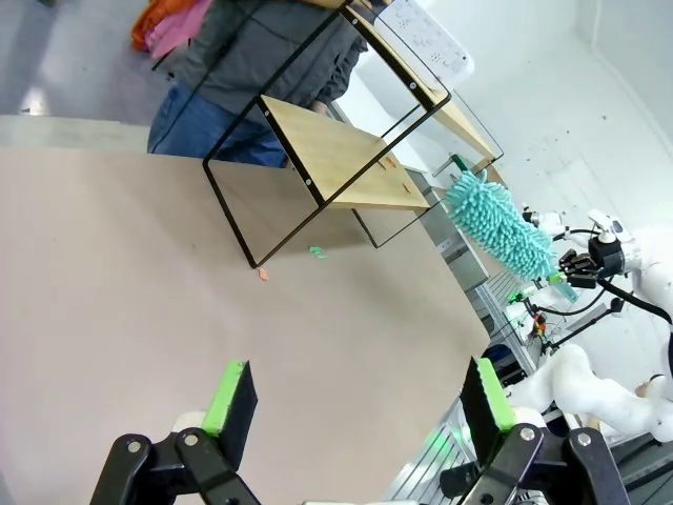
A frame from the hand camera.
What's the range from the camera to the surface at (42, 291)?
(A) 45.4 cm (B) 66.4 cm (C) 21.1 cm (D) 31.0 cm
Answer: D
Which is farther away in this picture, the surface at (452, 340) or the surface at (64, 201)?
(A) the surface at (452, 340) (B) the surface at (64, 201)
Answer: A
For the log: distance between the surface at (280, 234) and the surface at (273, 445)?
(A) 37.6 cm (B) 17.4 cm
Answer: A
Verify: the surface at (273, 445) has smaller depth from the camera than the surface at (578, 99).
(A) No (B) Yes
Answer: B
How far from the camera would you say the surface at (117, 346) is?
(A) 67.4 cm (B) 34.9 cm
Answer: B
